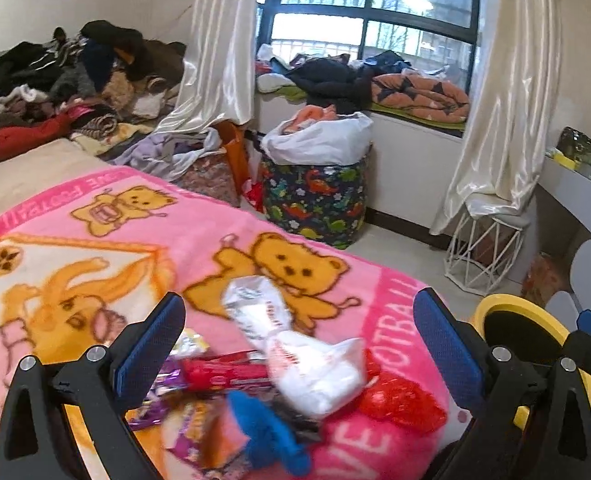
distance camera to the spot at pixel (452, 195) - 118cm
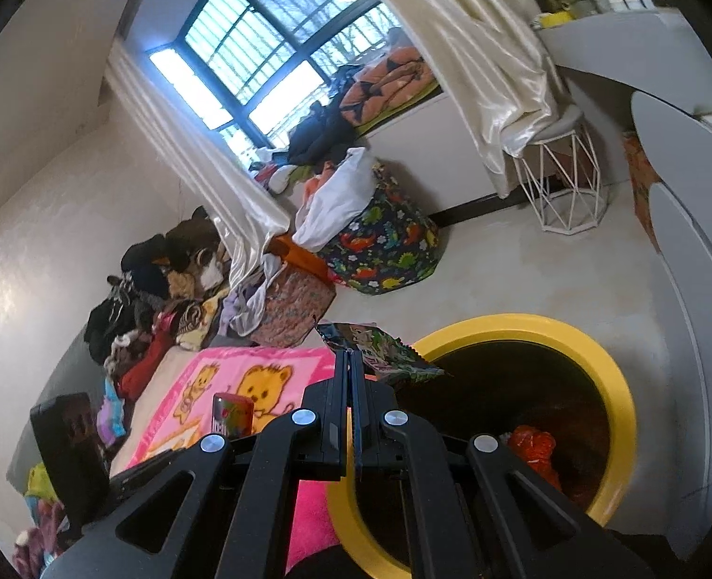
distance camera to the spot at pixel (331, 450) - 7cm
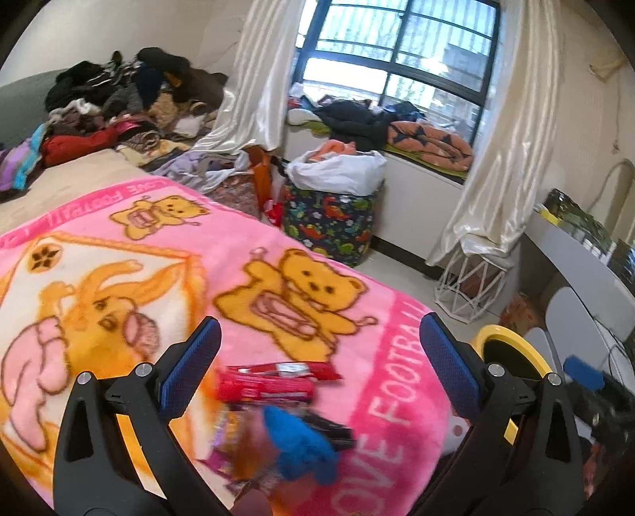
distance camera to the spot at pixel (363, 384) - 25cm
